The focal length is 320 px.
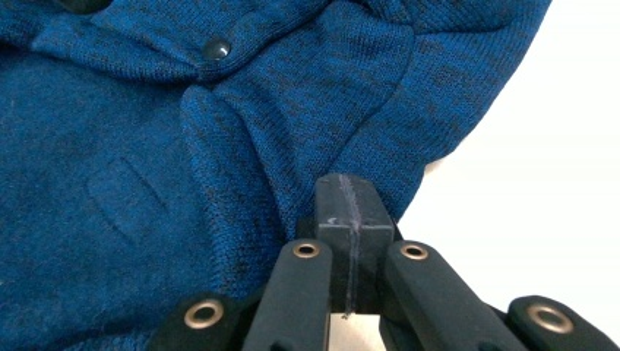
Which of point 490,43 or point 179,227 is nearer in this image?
point 179,227

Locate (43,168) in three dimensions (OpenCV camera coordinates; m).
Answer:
(-0.092, -0.002, 0.109)

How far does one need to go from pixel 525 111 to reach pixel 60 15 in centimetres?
20.6

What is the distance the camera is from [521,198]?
128 mm

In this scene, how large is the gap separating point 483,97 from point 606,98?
0.071 meters

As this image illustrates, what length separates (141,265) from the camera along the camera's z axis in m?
0.092

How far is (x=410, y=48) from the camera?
127 millimetres

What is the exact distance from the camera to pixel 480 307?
0.173 feet

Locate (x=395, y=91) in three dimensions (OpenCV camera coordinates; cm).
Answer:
(3.3, -3.2, 12.2)

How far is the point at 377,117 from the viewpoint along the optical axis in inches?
4.56

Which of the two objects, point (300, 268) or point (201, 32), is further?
point (201, 32)

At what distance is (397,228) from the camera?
82mm

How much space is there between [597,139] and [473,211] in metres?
0.063

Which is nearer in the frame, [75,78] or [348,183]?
[348,183]

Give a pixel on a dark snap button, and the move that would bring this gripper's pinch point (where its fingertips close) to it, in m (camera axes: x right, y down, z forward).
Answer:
[218,48], offset (-0.043, -0.055, 0.008)

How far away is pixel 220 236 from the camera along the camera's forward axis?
92mm

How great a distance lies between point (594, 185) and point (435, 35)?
0.289 ft

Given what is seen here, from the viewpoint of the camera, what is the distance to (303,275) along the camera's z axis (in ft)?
0.201
